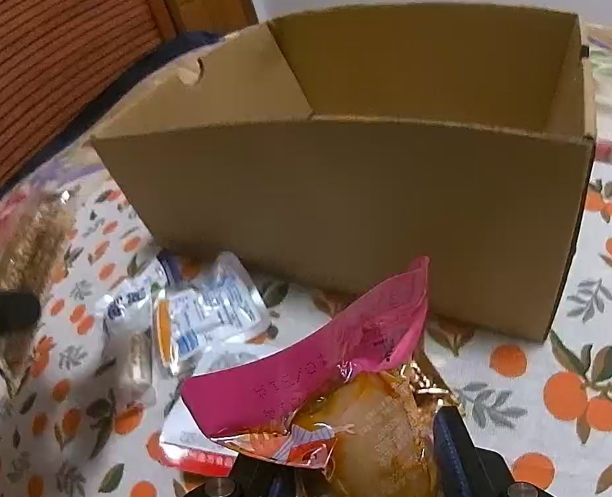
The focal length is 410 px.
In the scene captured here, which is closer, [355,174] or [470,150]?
[470,150]

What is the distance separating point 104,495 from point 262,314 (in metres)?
0.16

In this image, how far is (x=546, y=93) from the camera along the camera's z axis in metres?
0.29

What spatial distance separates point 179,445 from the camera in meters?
0.18

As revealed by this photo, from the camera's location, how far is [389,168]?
0.16 metres

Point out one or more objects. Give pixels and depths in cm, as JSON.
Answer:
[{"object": "pink-wrapped pastry", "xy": [374, 465], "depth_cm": 8.2}]

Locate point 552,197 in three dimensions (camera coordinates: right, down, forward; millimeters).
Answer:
(86, -21, 125)

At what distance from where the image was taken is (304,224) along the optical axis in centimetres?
21.3

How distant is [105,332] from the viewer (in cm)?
28.1

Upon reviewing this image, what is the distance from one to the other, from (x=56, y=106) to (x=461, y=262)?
0.87 metres

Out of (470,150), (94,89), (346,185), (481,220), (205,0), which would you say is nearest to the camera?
(470,150)

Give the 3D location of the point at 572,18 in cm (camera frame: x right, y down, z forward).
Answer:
(19.6, -19.4, 23.3)

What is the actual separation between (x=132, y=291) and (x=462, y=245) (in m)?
0.24

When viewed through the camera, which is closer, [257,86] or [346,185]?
[346,185]

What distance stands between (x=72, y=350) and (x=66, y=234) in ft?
0.56

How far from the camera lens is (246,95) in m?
0.38

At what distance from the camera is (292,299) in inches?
10.26

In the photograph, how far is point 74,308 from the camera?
1.102 feet
